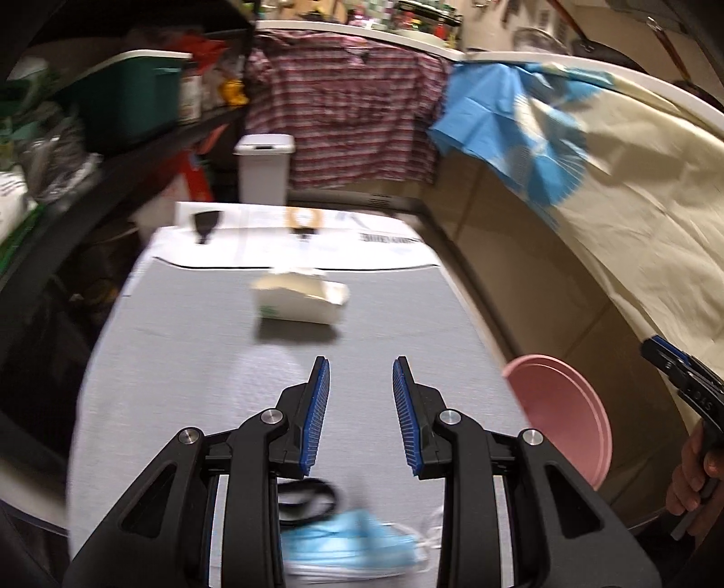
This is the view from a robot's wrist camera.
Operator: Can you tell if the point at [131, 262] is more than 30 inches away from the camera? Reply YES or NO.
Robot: NO.
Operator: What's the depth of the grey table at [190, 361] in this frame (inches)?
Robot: 9.2
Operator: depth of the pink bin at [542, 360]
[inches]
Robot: 14.8
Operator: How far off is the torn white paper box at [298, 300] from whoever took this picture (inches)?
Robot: 10.3
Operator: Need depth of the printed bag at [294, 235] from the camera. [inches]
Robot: 16.4
